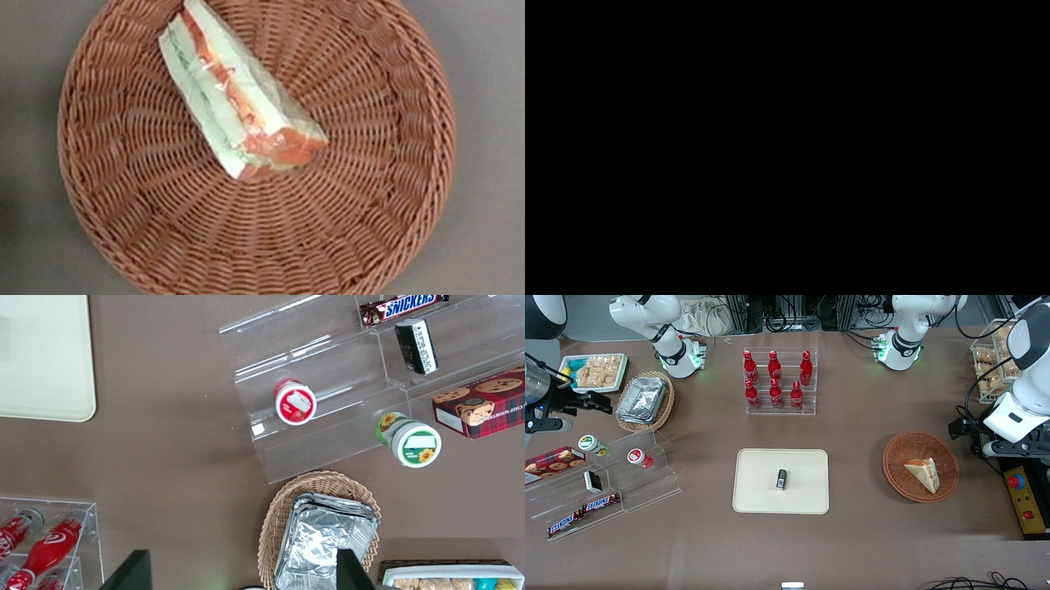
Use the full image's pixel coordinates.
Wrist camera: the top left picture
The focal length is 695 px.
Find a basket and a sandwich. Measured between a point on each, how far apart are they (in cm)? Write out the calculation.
Basket: at (257, 253), depth ≈ 56.3 cm
Sandwich: at (236, 88), depth ≈ 45.2 cm
Offset in the image plane ≈ 13.6 cm
Depth offset = 56.3 - 45.2 = 11.1 cm
Total distance = sqrt(offset in the image plane^2 + depth offset^2) = sqrt(13.6^2 + 11.1^2) = 17.6 cm
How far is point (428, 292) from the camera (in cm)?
58.0
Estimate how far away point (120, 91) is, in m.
0.543
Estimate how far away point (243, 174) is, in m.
0.434
